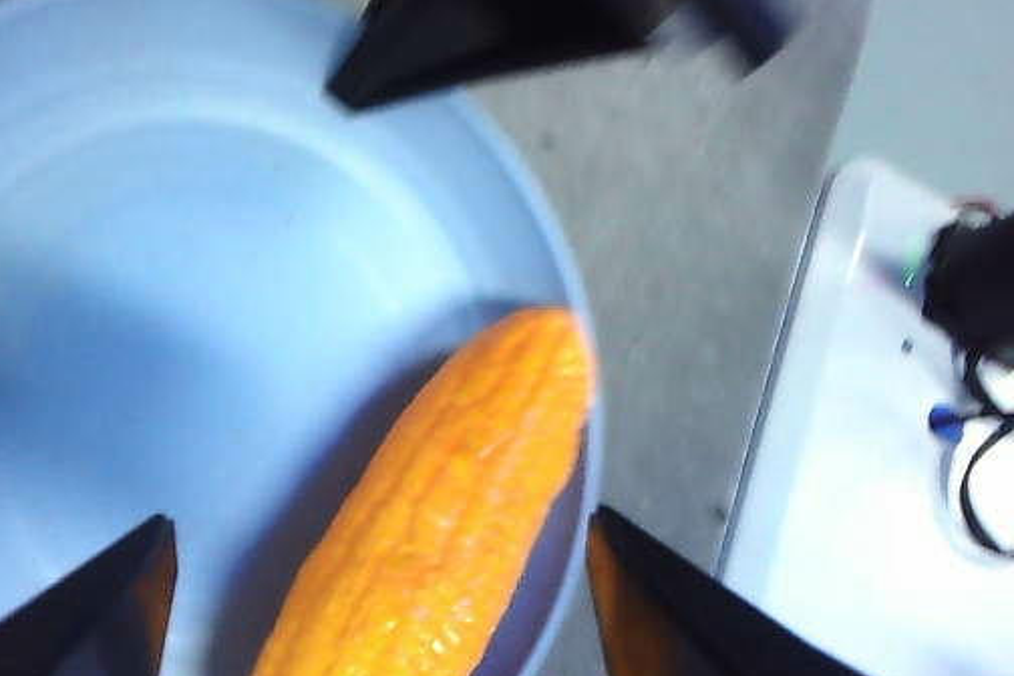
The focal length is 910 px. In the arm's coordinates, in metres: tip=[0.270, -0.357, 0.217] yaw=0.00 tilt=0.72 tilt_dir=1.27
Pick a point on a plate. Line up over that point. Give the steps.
Plate: at (89, 336)
Going straight down, the gripper lands at: (244, 589)
Offset right in the image ≈ -0.051 m
Offset up in the image ≈ 0.061 m
Image right, in the arm's axes = (cos(yaw), sin(yaw)) = (cos(0.00), sin(0.00)) = (1.000, 0.000)
Image up, in the arm's axes = (-sin(yaw), cos(yaw)) = (0.000, 1.000)
Move = offset right × image right + offset up × image up = -0.051 × (1.000, 0.000) + 0.061 × (0.000, 1.000) = (-0.051, 0.061) m
New position = tip + move = (0.270, -0.357) + (-0.051, 0.061) = (0.219, -0.296) m
Distance to move = √((-0.051)² + 0.061²) = 0.080 m
Lined up before the move (within 0.02 m)? 0.080 ≥ 0.02, so no
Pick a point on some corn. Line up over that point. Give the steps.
Corn: at (421, 560)
Going straight down, the gripper lands at: (244, 589)
Offset right in the image ≈ 0.032 m
Offset up in the image ≈ 0.003 m
Image right, in the arm's axes = (cos(yaw), sin(yaw)) = (cos(0.00), sin(0.00)) = (1.000, 0.000)
Image up, in the arm's axes = (-sin(yaw), cos(yaw)) = (0.000, 1.000)
Move = offset right × image right + offset up × image up = 0.032 × (1.000, 0.000) + 0.003 × (0.000, 1.000) = (0.032, 0.003) m
New position = tip + move = (0.270, -0.357) + (0.032, 0.003) = (0.302, -0.354) m
Distance to move = √(0.032² + 0.003²) = 0.032 m
Lined up before the move (within 0.02 m)? 0.032 ≥ 0.02, so no
